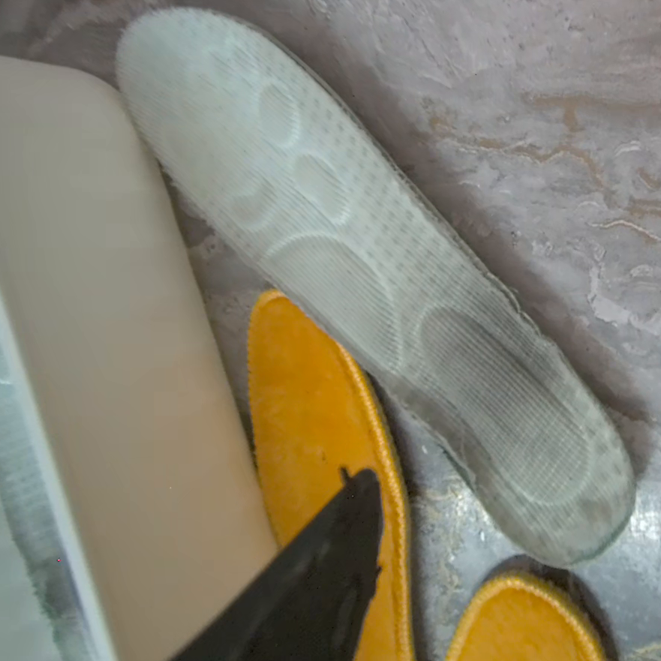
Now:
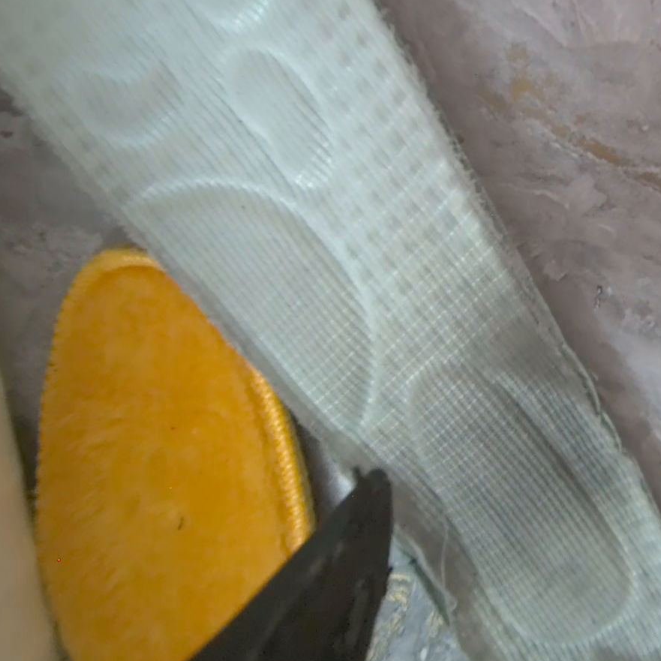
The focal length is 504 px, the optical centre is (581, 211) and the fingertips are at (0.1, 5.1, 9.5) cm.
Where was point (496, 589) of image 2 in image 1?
[503, 467]
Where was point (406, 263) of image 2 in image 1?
[397, 251]
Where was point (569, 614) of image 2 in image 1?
[553, 476]
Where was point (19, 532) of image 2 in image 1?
[250, 481]
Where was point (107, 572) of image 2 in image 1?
[294, 498]
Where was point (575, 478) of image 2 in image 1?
[528, 369]
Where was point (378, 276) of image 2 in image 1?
[385, 264]
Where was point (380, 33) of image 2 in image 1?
[345, 119]
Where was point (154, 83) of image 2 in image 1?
[262, 191]
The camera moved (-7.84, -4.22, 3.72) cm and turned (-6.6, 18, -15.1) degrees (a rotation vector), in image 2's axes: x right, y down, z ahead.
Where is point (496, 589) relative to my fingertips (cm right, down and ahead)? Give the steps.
Same point in image 1: (503, 467)
Lens distortion: small
Without the rotation = (503, 467) rotated by (6.6, -18, 15.1) degrees = (272, 372)
Shift in x = 272 − 496 = -224 px
Pixels from centre = 272 − 581 = -309 px
Depth = (focal length × move right − pixels from centre × move ahead) ÷ shift = (504 × (-7.84) − (-309) × 3.72) ÷ (-224) = (-3951.36 − (-1149.48)) ÷ (-224) = -2801.88 ÷ (-224) = 12.5 cm
Right of the camera ≈ -2.1 cm
Down from the camera ≈ 8.8 cm
From the fingertips = (right, down, depth) − fingertips = (-2.1, 8.8, 12.5) − (0.1, 5.1, 9.5) = (-2.2, 3.7, 3.0) cm
Between the fingers? no
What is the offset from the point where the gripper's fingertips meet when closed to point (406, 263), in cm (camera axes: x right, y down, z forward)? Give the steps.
Same point in image 1: (397, 251)
Lens distortion: small
Without the rotation = (397, 251) rotated by (6.6, -18, 15.1) degrees = (190, 112)
Shift in x = 190 − 406 = -216 px
Pixels from centre = 190 − 581 = -391 px
Depth = (focal length × move right − pixels from centre × move ahead) ÷ shift = (504 × (-7.84) − (-391) × 3.72) ÷ (-216) = (-3951.36 − (-1454.52)) ÷ (-216) = -2496.84 ÷ (-216) = 11.6 cm
Right of the camera = (x − centre x) × depth ÷ focal length = (406 − 581) × 11.6 ÷ 504 = -4.0 cm
Down from the camera = (y − centre y) × depth ÷ focal length = (263 − 211) × 11.6 ÷ 504 = 1.2 cm
From the fingertips = (right, down, depth) − fingertips = (-4.0, 1.2, 11.6) − (0.1, 5.1, 9.5) = (-4.1, -3.9, 2.1) cm
Between the fingers? no
